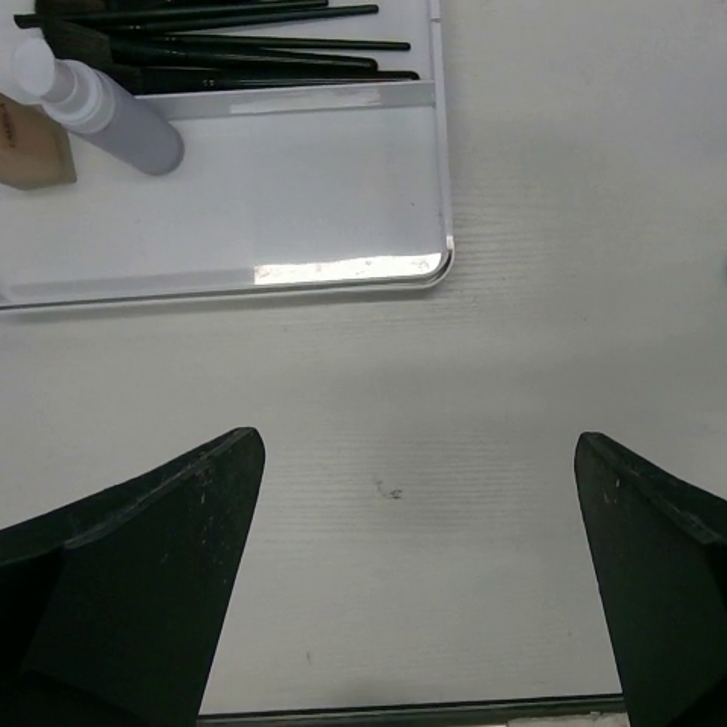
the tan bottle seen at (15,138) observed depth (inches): 11
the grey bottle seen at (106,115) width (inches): 1
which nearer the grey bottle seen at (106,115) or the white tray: grey bottle
